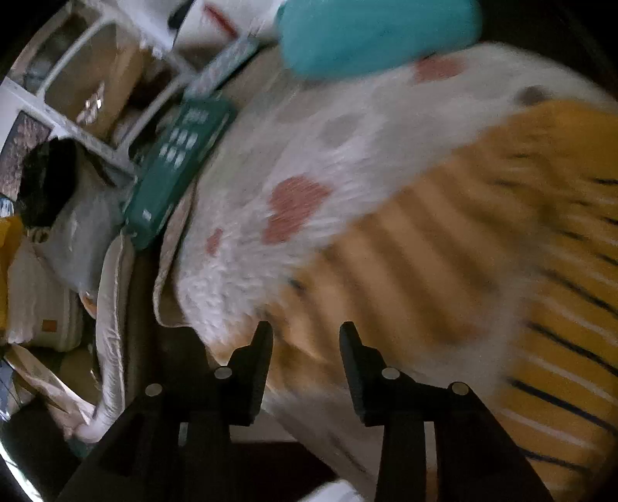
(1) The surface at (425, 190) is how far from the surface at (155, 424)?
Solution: 23.1 centimetres
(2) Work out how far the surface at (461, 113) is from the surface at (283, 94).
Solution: About 34.3 centimetres apart.
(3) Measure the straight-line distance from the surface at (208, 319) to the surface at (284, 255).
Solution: It comes to 14.5 centimetres.
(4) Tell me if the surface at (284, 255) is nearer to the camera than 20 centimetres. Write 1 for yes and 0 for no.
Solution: 0
